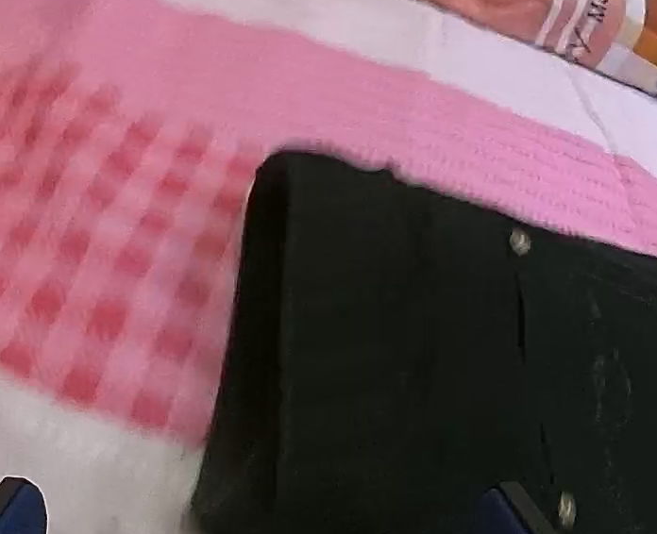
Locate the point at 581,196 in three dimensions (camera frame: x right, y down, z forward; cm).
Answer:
(17.4, -5.0, 37.0)

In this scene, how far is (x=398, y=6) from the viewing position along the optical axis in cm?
48.7

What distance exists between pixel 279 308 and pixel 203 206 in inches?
3.46

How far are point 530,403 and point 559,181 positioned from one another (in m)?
0.213

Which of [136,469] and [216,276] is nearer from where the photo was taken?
[136,469]

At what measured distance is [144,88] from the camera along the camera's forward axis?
0.305 meters

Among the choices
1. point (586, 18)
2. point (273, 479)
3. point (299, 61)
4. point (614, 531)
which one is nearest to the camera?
point (273, 479)

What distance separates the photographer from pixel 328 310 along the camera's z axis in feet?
0.639

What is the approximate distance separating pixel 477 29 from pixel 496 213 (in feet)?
1.081

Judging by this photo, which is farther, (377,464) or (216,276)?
(216,276)

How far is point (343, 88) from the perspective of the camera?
1.193 ft

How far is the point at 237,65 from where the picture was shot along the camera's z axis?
0.350m

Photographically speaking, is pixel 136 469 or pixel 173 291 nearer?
pixel 136 469

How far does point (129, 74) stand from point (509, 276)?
0.747 feet

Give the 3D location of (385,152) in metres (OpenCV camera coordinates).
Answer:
(0.033, -0.066, 0.331)

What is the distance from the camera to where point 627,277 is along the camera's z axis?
0.872 ft

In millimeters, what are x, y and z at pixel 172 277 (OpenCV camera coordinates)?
(-63, 4, 230)

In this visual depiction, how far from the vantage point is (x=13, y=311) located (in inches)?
7.84

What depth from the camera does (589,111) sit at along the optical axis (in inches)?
18.55

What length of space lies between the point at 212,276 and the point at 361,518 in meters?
0.123

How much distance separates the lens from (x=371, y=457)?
0.549ft

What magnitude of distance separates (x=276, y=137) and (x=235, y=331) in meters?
0.141

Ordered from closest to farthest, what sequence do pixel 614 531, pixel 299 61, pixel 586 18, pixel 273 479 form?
pixel 273 479, pixel 614 531, pixel 299 61, pixel 586 18
